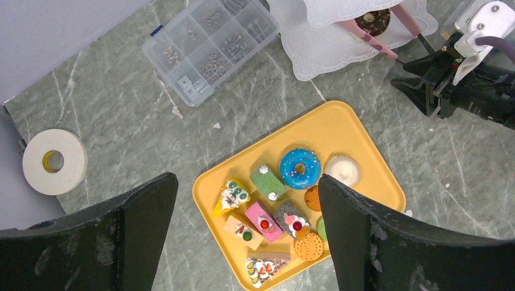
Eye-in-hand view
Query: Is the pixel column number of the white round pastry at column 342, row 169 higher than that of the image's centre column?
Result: yes
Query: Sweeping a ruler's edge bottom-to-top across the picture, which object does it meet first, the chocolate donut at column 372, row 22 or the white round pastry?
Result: the white round pastry
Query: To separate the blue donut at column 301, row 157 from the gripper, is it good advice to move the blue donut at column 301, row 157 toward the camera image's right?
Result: yes
